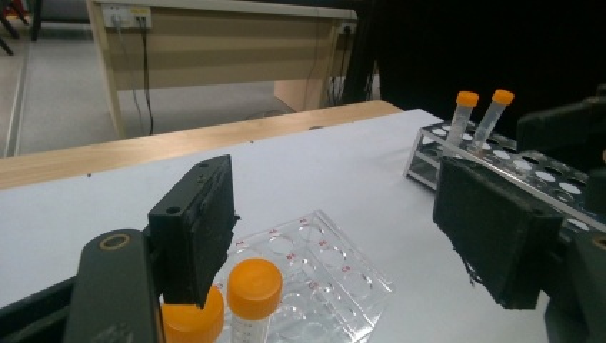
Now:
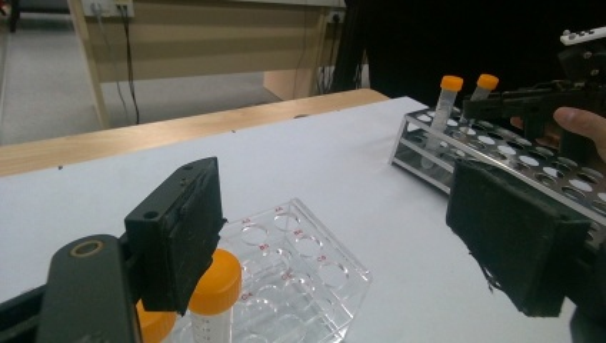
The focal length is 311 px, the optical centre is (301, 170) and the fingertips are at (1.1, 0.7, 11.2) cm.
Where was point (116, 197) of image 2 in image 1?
[143, 205]
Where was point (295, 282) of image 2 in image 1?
[321, 291]
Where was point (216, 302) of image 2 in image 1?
[260, 307]
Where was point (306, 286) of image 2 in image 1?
[332, 295]
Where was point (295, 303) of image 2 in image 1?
[320, 311]
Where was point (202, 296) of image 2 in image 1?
[248, 301]
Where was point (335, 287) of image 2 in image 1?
[359, 297]
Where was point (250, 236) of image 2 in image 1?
[277, 246]
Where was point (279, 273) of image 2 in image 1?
[305, 282]
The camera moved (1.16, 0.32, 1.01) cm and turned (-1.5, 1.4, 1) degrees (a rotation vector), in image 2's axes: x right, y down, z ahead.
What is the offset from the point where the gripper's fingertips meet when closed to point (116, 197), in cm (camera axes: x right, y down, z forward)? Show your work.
Same point in image 1: (143, 205)
Lens distortion: small
With the camera's turn undone = (143, 205) rotated by (1.5, -1.4, -1) degrees = (134, 200)
Shift in x = 134 - 116 = 18 px
Pixels from centre = 134 - 301 = -167 px
Depth = (focal length * move right - pixels from centre * move ahead) / shift = (311 * 1.16 - (-167) * 1.01) / 18 = (360.76 - (-168.67)) / 18 = 529.43 / 18 = 29.4 cm
Right of the camera ≈ -17.7 cm
Down from the camera ≈ 2.6 cm
From the fingertips = (right, down, depth) - fingertips = (-17.7, 2.6, 29.4) - (1.1, 0.7, 11.2) = (-18.8, 1.9, 18.2) cm
If I closed now, would that point be between the fingertips? no
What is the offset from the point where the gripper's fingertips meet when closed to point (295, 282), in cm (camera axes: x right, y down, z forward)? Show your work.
Same point in image 1: (321, 291)
Lens distortion: small
With the camera's turn undone = (321, 291) rotated by (1.5, -1.4, -1) degrees = (315, 281)
Shift in x = 315 - 295 = 20 px
Pixels from centre = 315 - 301 = 14 px
Depth = (focal length * move right - pixels from centre * move ahead) / shift = (311 * 1.16 - 14 * 1.01) / 20 = (360.76 - 14.14) / 20 = 346.62 / 20 = 17.3 cm
Right of the camera = (x - centre x) * depth / focal length = (295 - 301) * 17.3 / 311 = -0.3 cm
Down from the camera = (y - centre y) * depth / focal length = (282 - 170) * 17.3 / 311 = 6.2 cm
From the fingertips = (right, down, depth) - fingertips = (-0.3, 6.2, 17.3) - (1.1, 0.7, 11.2) = (-1.4, 5.5, 6.1) cm
If I closed now, would that point be between the fingertips? no
